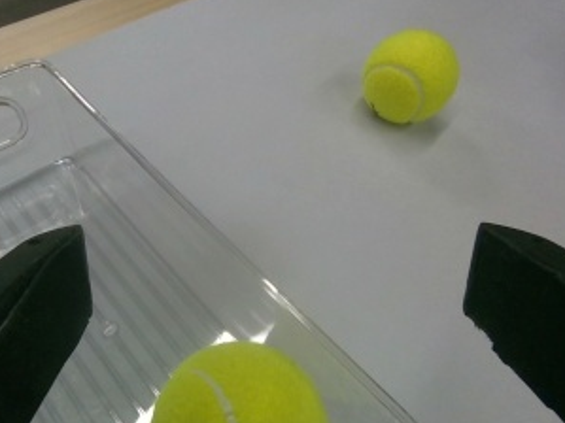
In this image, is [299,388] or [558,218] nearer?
[299,388]

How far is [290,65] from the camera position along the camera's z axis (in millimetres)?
363

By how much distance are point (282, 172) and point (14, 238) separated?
0.174 meters

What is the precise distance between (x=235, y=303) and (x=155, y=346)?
0.048m

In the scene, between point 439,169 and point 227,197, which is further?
point 439,169

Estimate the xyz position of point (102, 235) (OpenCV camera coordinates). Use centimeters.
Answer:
(-10.7, 1.4, 23.5)

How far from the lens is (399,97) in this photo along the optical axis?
0.301 metres

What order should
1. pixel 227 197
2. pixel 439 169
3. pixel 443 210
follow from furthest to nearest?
pixel 439 169, pixel 443 210, pixel 227 197

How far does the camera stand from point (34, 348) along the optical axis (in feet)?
0.210

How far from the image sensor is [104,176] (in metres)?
0.261

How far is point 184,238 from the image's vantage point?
9.56 inches

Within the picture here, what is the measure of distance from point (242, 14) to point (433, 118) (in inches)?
8.16

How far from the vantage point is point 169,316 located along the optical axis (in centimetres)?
21.3

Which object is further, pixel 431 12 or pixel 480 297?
pixel 431 12

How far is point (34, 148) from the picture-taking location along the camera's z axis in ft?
0.870

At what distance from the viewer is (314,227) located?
264 mm

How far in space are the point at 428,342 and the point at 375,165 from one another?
13.0cm

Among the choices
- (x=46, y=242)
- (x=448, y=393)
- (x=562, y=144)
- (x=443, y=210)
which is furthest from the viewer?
(x=562, y=144)

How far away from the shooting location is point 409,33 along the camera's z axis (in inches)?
11.82

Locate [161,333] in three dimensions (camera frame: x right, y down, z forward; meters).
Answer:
(-0.063, 0.063, 0.207)

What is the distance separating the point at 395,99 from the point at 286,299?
16.7cm

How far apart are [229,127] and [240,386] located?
0.694 feet

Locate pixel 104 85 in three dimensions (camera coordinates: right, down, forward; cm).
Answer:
(-14.1, -10.0, 31.2)
